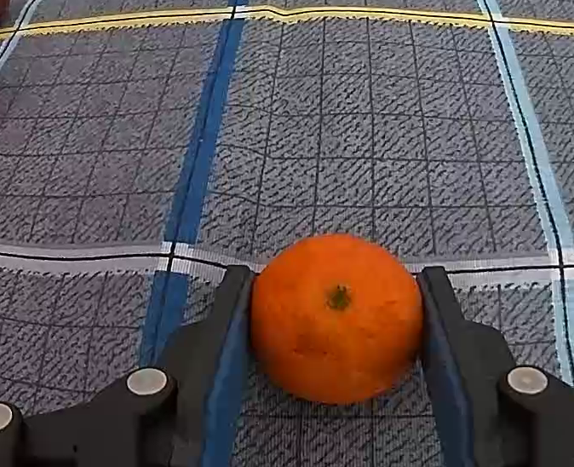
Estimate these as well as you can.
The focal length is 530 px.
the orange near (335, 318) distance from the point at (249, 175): 0.064 meters.
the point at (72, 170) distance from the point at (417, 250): 0.107 meters.
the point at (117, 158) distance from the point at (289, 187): 0.056 meters.
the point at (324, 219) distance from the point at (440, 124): 0.050 meters.
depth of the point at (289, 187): 0.148 meters.
